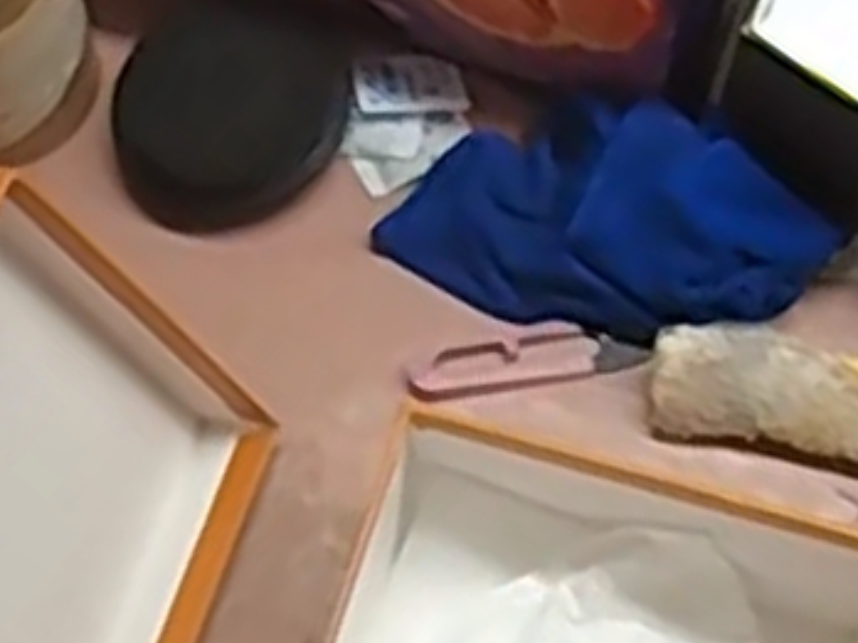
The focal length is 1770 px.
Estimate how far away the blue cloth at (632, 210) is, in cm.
67.2
